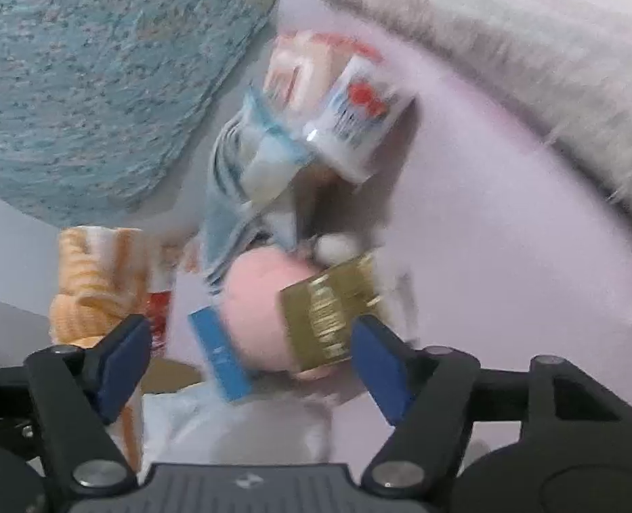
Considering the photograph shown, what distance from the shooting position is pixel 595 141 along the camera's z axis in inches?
5.99

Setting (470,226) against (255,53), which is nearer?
(470,226)

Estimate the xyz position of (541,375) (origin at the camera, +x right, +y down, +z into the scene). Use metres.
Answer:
(0.042, 0.022, 0.086)

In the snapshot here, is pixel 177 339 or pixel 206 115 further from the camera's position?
pixel 206 115

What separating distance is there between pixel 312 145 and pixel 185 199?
75.42 inches

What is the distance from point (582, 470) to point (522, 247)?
0.485 feet

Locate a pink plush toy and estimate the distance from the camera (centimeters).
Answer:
[259, 294], 31.2 centimeters

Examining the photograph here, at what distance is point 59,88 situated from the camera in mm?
1771

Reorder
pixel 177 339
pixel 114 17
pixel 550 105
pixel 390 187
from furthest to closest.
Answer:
pixel 114 17 → pixel 177 339 → pixel 390 187 → pixel 550 105

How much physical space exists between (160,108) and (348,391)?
1.825m

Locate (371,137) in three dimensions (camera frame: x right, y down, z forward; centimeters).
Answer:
(3.2, -6.5, 27.5)

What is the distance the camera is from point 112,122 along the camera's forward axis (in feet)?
6.158

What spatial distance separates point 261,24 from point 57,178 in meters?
1.098

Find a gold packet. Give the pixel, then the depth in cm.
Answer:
[326, 319], 26.0 cm

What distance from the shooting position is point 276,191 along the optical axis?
302 mm

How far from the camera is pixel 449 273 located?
0.759 ft

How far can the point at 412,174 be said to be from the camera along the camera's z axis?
0.279 meters

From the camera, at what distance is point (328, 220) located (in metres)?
0.365

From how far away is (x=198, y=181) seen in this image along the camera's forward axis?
2.074 meters
